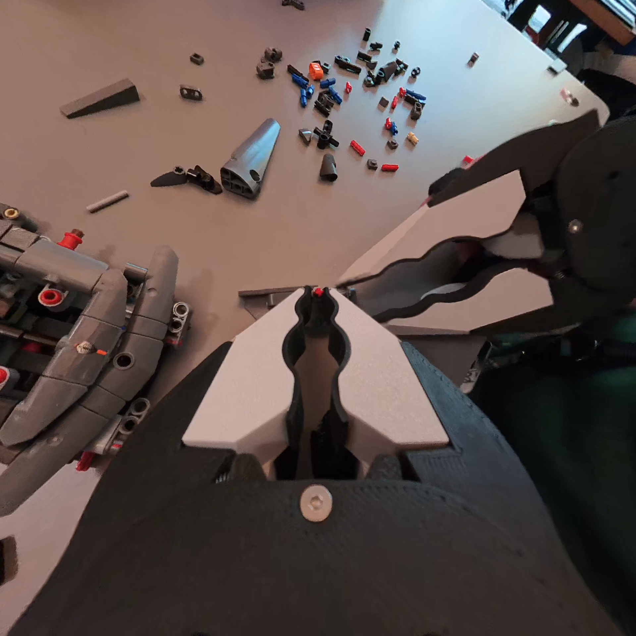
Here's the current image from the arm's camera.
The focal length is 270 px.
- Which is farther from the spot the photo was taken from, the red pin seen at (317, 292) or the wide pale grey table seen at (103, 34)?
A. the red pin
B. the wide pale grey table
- B.
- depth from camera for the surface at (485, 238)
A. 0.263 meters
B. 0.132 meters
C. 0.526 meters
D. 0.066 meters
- B.
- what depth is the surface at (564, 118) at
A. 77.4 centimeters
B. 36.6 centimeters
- B.
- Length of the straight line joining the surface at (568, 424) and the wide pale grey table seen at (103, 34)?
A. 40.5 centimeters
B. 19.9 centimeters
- A.
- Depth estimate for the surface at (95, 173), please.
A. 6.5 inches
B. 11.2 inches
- A.
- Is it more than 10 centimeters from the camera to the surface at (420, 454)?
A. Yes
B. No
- B.
